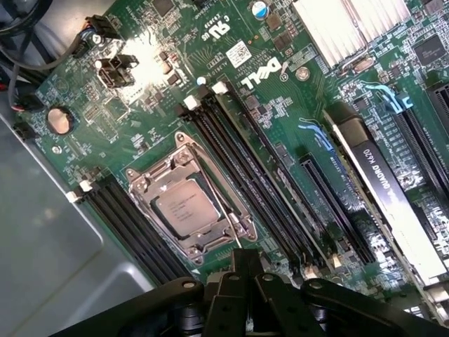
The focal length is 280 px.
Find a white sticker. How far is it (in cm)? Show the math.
Pixel: (239, 54)
Edge pixels: (230, 60), (247, 48)
Apparent size = sqrt((247 - 230)^2 + (60 - 48)^2) = 21 px
Actual size ≈ 1.2 cm
Distance from the camera = focal length * actual size / apparent size = 280 * 1.2 / 21 = 16.0 cm
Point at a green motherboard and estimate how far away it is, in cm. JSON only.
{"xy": [183, 47], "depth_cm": 18.0}
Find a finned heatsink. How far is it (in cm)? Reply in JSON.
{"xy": [342, 26], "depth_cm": 14.7}
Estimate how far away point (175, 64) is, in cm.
18.5
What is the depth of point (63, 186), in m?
0.242
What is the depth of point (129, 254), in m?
0.259
